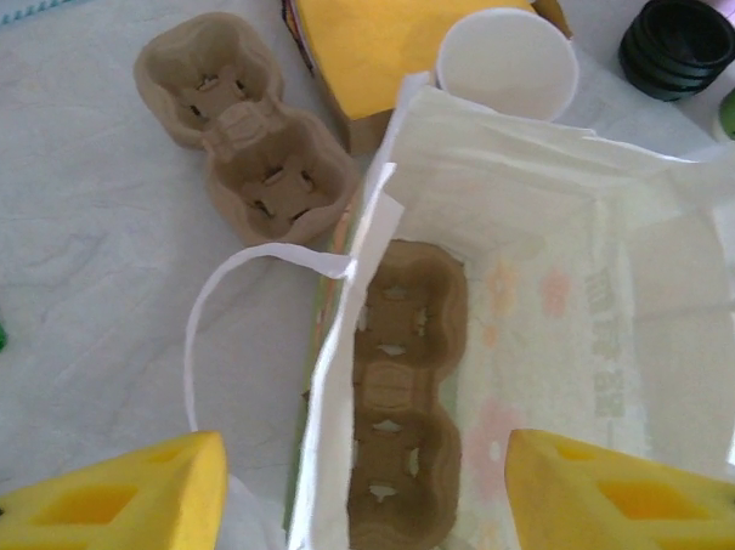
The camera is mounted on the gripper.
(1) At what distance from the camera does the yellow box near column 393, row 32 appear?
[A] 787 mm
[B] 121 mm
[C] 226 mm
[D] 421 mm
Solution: [D] 421 mm
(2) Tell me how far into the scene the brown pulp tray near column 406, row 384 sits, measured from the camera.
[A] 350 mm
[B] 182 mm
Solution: [A] 350 mm
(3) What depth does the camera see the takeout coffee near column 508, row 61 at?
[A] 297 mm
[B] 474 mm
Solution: [A] 297 mm
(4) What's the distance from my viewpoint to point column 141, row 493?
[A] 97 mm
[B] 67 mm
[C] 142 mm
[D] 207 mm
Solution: [B] 67 mm
